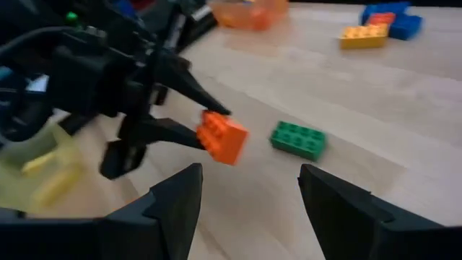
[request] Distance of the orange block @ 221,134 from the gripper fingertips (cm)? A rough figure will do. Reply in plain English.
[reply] The orange block @ 221,134 lies roughly 8 cm from the fingertips.
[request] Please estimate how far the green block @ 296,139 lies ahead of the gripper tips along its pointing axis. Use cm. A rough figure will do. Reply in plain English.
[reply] The approach-axis offset between the TCP and the green block @ 296,139 is 17 cm.
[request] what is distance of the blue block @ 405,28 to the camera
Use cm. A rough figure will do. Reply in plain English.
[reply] The estimated depth of the blue block @ 405,28 from the camera is 34 cm.
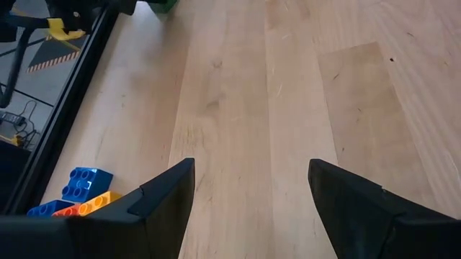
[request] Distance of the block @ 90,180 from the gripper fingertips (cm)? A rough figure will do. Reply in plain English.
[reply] The block @ 90,180 lies roughly 17 cm from the fingertips.
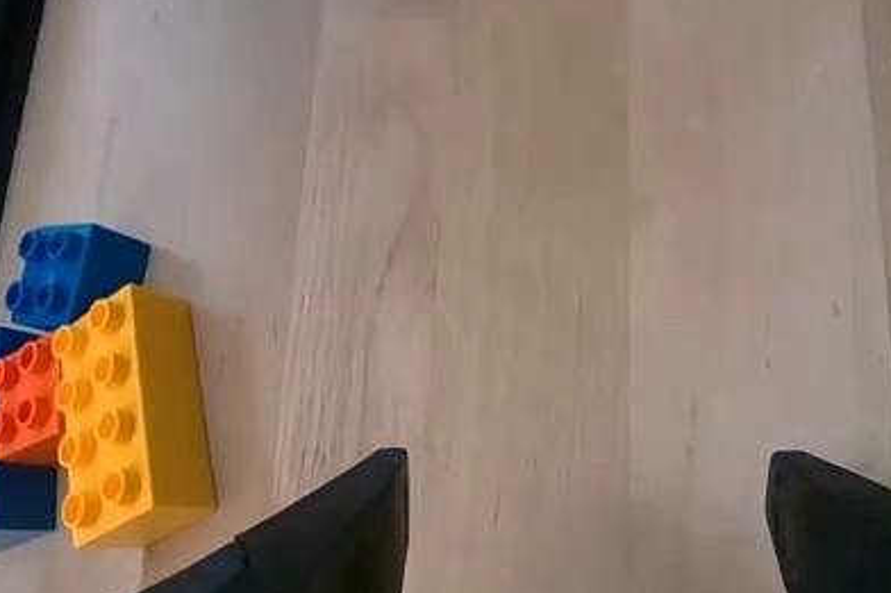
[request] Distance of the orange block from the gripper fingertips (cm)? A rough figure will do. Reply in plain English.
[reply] The orange block lies roughly 18 cm from the fingertips.
